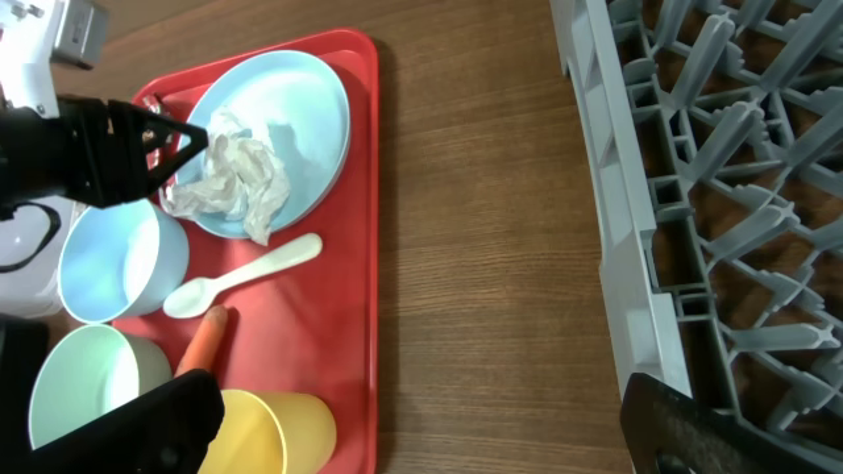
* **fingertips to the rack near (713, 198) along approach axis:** 19 centimeters
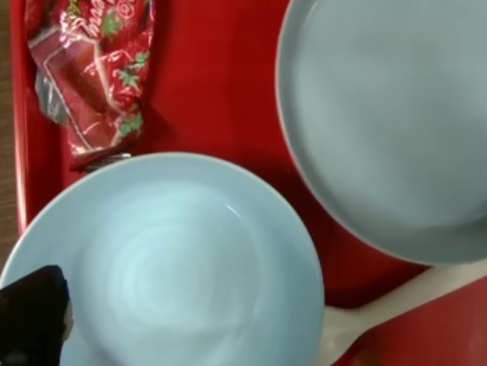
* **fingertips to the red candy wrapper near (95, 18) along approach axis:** 13 centimeters
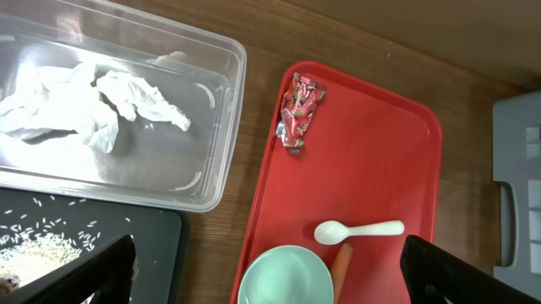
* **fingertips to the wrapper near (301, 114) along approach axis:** 32 centimeters
